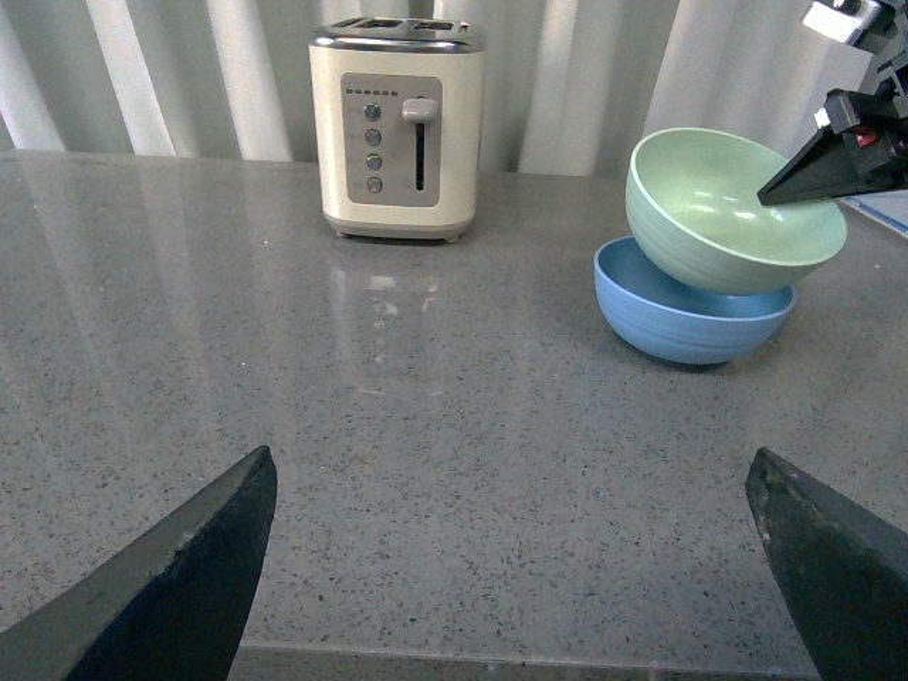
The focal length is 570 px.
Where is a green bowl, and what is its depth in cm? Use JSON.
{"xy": [698, 219], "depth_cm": 42.2}
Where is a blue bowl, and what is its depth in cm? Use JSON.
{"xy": [685, 325], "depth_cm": 34.8}
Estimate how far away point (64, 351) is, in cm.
38.7
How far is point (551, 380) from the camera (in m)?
0.376
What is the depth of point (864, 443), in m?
0.336
